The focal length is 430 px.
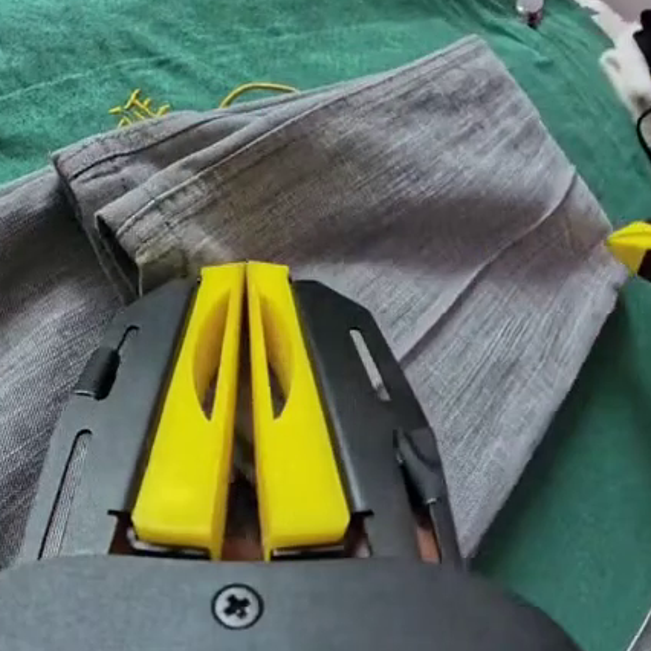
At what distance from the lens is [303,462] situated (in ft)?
0.248

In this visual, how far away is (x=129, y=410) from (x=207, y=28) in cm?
28.5

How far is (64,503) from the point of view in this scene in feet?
0.205

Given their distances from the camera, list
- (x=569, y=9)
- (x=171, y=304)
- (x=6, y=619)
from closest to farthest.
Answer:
(x=6, y=619) < (x=171, y=304) < (x=569, y=9)

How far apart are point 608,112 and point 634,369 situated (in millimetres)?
403

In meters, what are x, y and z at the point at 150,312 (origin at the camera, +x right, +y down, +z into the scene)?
(-0.042, -0.003, 0.098)

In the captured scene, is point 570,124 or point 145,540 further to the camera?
point 570,124

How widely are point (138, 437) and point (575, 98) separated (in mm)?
624

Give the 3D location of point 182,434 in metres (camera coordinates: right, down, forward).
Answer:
(-0.026, 0.021, 0.076)

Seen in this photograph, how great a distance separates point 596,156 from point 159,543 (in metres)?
0.572

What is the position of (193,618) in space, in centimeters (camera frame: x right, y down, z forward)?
(-1.5, 3.8, 4.7)

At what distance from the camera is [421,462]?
0.079 metres

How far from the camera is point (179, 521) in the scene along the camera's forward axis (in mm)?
63

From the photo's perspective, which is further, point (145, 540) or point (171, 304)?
point (171, 304)

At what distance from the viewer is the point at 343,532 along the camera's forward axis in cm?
6.7

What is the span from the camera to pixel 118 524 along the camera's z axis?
0.061 m

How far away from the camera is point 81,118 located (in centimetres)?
19.9

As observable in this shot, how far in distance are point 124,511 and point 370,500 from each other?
41 mm

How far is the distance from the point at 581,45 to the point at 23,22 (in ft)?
2.570

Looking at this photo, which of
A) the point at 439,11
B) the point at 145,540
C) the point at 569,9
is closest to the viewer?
the point at 145,540

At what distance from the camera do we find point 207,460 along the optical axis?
73mm

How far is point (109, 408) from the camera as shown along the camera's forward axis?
7.6 centimetres

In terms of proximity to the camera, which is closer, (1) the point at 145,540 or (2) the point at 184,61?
(1) the point at 145,540
